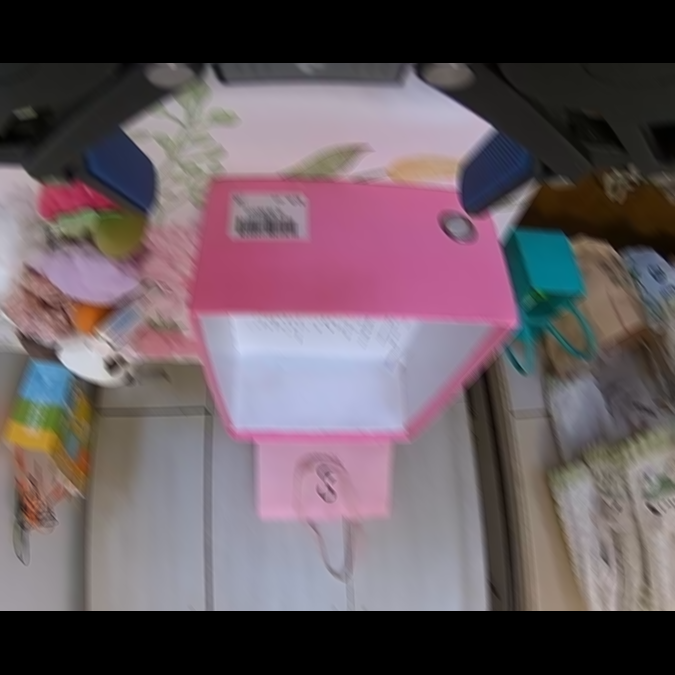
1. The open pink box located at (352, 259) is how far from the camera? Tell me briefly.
28.1 cm from the camera.
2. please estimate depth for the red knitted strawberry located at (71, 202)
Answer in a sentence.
The camera is 26.6 cm from the red knitted strawberry located at (71, 202).
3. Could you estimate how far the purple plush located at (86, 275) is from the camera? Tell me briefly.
About 33.4 cm from the camera.
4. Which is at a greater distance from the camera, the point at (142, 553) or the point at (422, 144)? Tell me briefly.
The point at (142, 553), by depth.
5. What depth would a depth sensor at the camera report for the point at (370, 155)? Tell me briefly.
Depth: 29.2 cm.
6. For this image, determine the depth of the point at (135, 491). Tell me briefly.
About 113.1 cm.
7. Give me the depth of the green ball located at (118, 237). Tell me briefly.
About 30.7 cm.
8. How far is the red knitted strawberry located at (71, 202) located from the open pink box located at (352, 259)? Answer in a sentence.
I get 18.9 cm.
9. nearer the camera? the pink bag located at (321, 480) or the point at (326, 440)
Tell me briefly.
The point at (326, 440), I think.
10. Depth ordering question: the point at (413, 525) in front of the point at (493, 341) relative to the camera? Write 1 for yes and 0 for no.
0
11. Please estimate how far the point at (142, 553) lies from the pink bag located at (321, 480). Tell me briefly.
Around 52.0 cm.
